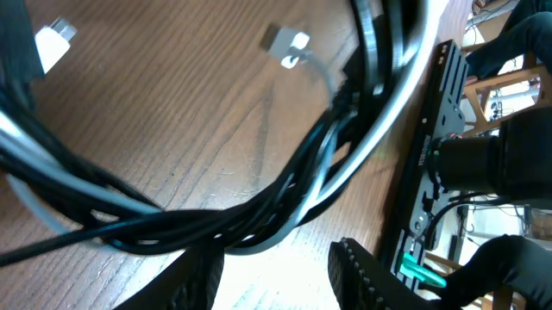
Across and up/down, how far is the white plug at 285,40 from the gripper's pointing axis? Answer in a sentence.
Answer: The sideways and vertical offset from the gripper's axis to the white plug at 285,40 is 0.7 centimeters to the right and 5.5 centimeters up.
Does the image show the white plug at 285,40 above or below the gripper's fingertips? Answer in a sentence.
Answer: The white plug at 285,40 appears above the gripper's fingertips in the image.
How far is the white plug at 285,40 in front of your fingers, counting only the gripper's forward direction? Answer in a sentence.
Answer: Moving straight along its axis, the tool tip reaches the level of the white plug at 285,40 after 20.4 centimeters.
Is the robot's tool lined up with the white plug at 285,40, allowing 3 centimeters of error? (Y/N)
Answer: N
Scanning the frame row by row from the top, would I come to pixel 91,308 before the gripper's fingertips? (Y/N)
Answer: N.
